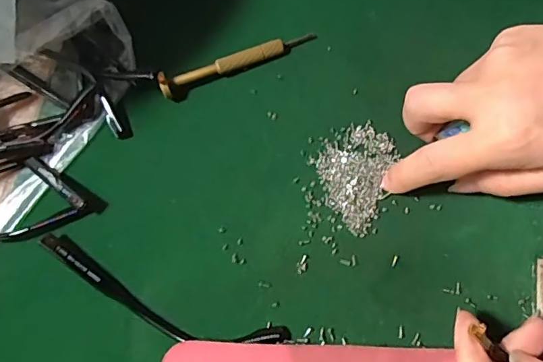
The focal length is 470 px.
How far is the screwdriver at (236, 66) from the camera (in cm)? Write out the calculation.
Edges: (158, 83), (317, 36)
True size across the view ≈ 9.7 cm
Apparent size = √((317 - 158)² + (83 - 36)²) = 166 px
Distance from the camera = focal length × true size / apparent size = 470 × 9.7 / 166 = 27.5 cm
